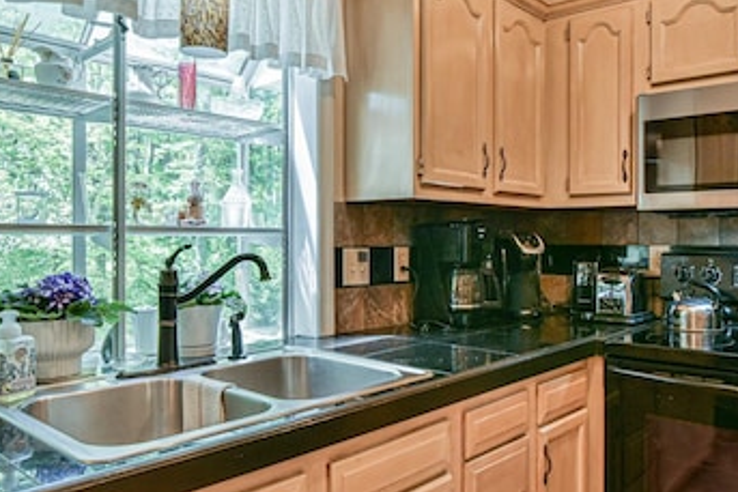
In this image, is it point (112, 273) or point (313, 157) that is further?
point (313, 157)

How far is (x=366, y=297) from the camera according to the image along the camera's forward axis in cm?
228

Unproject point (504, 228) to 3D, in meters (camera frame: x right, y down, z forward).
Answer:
(0.58, -0.08, 2.73)

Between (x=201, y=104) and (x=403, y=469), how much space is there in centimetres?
126

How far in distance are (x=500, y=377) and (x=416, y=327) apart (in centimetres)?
66

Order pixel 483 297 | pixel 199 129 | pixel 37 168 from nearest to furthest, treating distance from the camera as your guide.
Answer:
pixel 37 168
pixel 199 129
pixel 483 297

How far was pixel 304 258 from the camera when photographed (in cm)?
217

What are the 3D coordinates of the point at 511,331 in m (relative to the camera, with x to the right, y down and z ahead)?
(0.51, 0.31, 2.28)

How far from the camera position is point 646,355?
199 centimetres

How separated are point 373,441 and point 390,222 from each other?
1118mm

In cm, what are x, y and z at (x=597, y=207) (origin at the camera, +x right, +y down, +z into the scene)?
(91, -16, 253)

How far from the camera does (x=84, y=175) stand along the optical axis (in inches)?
69.8

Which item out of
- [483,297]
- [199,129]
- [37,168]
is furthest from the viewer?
[483,297]

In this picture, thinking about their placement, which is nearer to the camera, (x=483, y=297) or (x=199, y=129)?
(x=199, y=129)

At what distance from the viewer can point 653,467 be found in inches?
77.5

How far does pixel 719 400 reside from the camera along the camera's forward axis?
1.83m

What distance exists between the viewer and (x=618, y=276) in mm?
2511

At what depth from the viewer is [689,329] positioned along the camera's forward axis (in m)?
2.15

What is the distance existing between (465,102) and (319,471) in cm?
139

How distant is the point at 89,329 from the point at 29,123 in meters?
0.58

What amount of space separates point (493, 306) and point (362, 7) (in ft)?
3.87

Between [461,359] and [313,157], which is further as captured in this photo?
[313,157]

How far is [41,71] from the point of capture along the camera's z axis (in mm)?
1658
